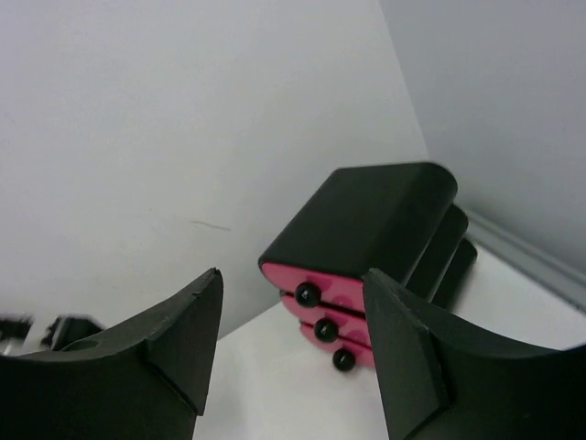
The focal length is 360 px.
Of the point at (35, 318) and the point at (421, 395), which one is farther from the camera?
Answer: When the point at (421, 395) and the point at (35, 318) are compared by camera distance, the farther is the point at (35, 318).
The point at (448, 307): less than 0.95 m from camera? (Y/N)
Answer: Y.
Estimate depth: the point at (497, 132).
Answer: The estimated depth of the point at (497, 132) from the camera is 0.499 m.
